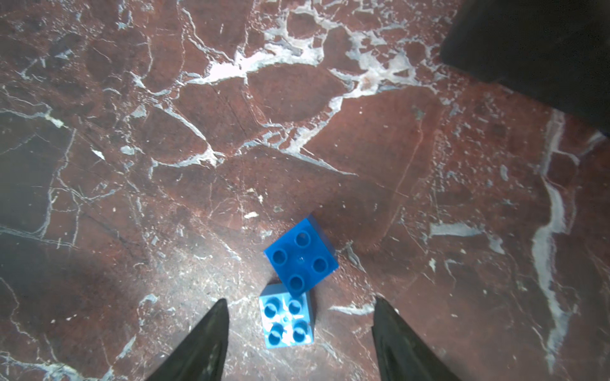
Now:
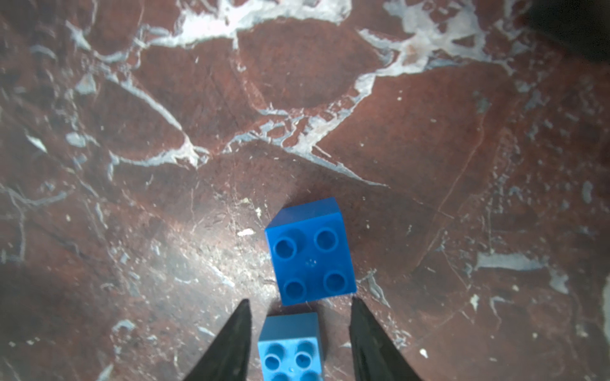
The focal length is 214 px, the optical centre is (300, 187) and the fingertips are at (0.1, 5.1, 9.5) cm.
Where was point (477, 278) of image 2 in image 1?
[432, 245]
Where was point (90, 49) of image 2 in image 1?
[144, 88]
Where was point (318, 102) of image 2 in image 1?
[304, 117]
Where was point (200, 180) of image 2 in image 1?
[217, 176]
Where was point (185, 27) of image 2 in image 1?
[211, 72]
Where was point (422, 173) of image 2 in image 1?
[381, 164]
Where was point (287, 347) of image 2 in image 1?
[282, 300]
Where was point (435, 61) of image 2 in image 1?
[383, 87]
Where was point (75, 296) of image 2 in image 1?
[111, 275]
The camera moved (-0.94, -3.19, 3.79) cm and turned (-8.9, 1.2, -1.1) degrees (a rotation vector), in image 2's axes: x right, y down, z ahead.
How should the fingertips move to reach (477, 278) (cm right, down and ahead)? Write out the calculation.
Match in image 1: (432, 245)
Lens distortion: small
With the camera's turn undone = (432, 245) rotated by (8.9, -1.2, 1.1) degrees = (421, 212)
Parallax in y = 212 - 278 = -66 px
Pixels from centre = 212 - 187 = 25 px
Depth = (focal length * move down - pixels from centre * move ahead) / parallax = (214 * (-3.19) - 25 * 3.79) / (-66) = (-682.66 - 94.75) / (-66) = -777.41 / (-66) = 11.8 cm
Right of the camera ~ 9.8 cm
Down from the camera ~ 4.7 cm
From the fingertips = (right, down, depth) - fingertips = (9.8, 4.7, 11.8) - (0.1, 5.1, 9.5) = (9.7, -0.4, 2.3) cm
Between the fingers? no
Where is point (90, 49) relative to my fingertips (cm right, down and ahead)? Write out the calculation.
Match in image 1: (144, 88)
Lens distortion: small, but non-square pixels can throw off triangulation
Depth by eye ~ 12.6 cm
Right of the camera ~ -12.4 cm
Down from the camera ~ -7.6 cm
From the fingertips = (right, down, depth) - fingertips = (-12.4, -7.6, 12.6) - (0.1, 5.1, 9.5) = (-12.5, -12.7, 3.1) cm
Between the fingers? no
